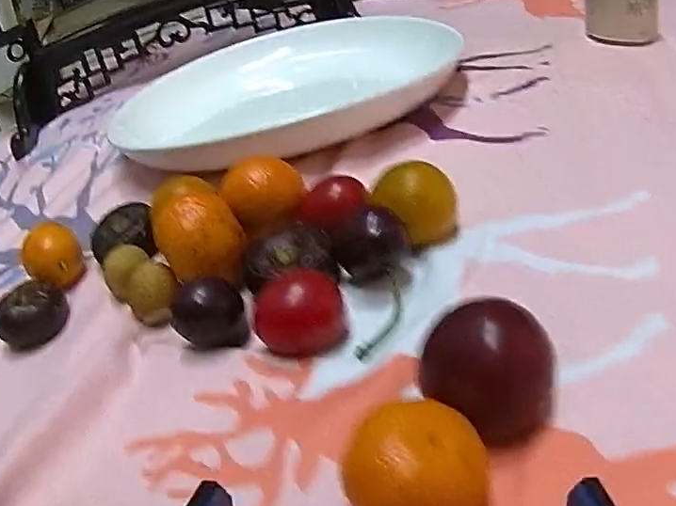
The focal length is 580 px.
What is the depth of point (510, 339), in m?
0.152
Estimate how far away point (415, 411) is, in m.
0.146
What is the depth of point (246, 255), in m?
0.231
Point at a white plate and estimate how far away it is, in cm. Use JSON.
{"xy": [291, 92], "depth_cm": 41.7}
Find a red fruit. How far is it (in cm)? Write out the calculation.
Position in the image: (301, 308)
Opposite edges: (254, 313), (345, 313)
Size in pixels = 345 - 254 = 91 px
Physical size ≈ 3.2 cm
Distance from the camera = focal length · physical size / size in pixels = 580 · 3.2 / 91 = 20.4 cm
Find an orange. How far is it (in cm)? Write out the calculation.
Position in the image: (416, 462)
Opposite edges: (342, 474), (489, 474)
Size in pixels = 489 - 342 = 147 px
Physical size ≈ 3.7 cm
Distance from the camera = focal length · physical size / size in pixels = 580 · 3.7 / 147 = 14.6 cm
